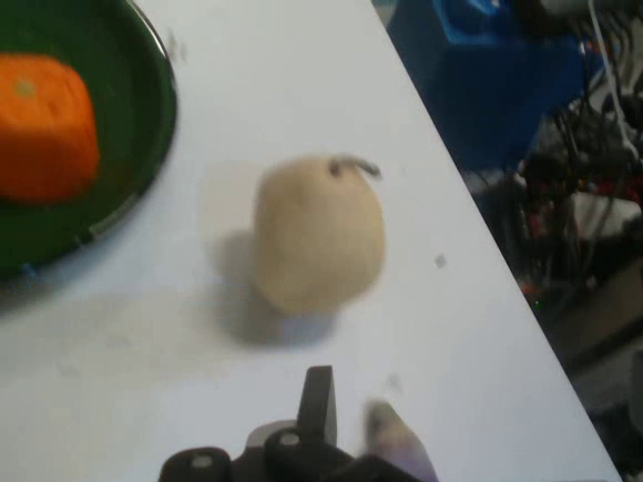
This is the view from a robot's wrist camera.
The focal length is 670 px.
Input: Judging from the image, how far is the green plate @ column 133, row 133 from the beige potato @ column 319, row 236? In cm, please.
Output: 13.5 centimetres
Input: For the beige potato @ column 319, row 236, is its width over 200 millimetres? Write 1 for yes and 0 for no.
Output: 0
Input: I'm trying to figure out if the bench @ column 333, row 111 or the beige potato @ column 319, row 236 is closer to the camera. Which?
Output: The beige potato
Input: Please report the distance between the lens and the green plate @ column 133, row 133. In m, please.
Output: 0.365 metres
